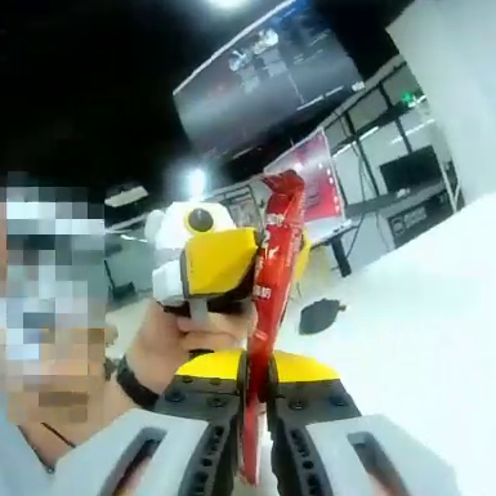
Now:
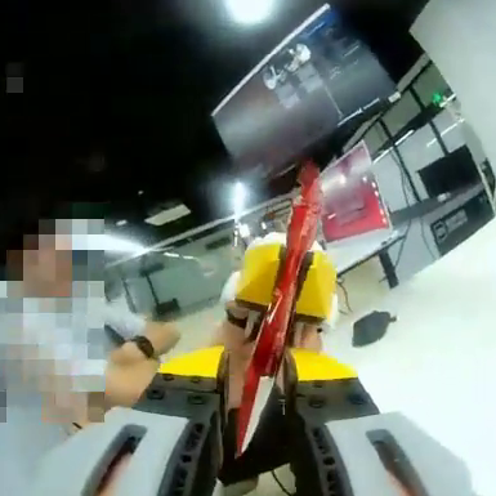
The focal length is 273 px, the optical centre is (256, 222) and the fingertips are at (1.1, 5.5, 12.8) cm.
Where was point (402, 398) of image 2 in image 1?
[362, 387]
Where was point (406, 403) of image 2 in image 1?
[367, 394]
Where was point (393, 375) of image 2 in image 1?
[343, 364]
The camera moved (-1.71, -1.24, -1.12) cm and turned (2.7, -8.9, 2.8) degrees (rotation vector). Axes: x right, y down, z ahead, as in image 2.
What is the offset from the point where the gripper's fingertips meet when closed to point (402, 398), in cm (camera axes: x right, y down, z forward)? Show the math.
Same point in image 1: (362, 387)
Lens distortion: too large to triangulate
Depth by eye ≈ 21.9 cm
Right of the camera ≈ 15.9 cm
Down from the camera ≈ 19.2 cm
Offset = (right, down, depth) - fingertips = (15.9, 19.2, 21.9) - (1.1, 5.5, 12.8) = (14.8, 13.7, 9.1) cm
Between the fingers? no
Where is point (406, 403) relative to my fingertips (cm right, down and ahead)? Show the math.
Same point in image 1: (367, 394)
Lens distortion: too large to triangulate
Depth by eye ≈ 20.6 cm
Right of the camera ≈ 15.7 cm
Down from the camera ≈ 19.0 cm
Offset = (right, down, depth) - fingertips = (15.7, 19.0, 20.6) - (1.1, 5.5, 12.8) = (14.6, 13.5, 7.8) cm
Between the fingers? no
